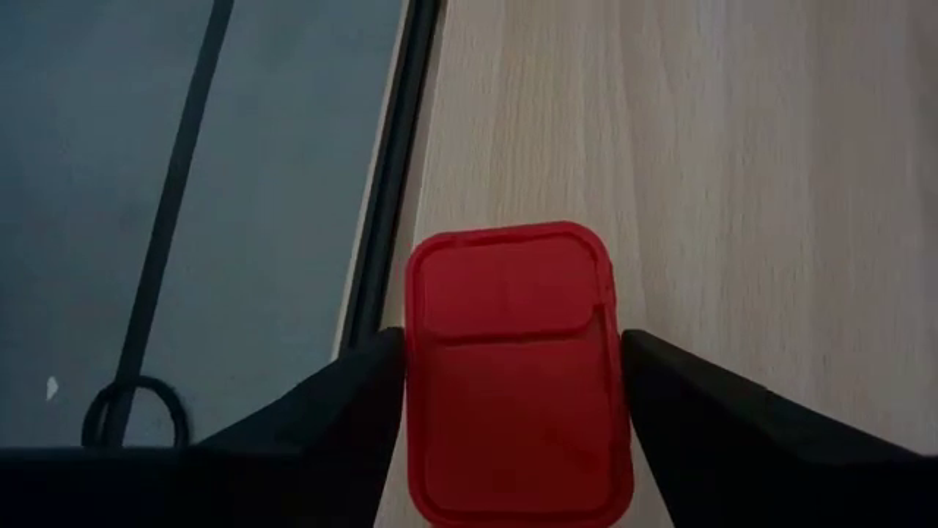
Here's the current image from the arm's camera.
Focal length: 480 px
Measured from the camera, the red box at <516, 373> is 4 in away.
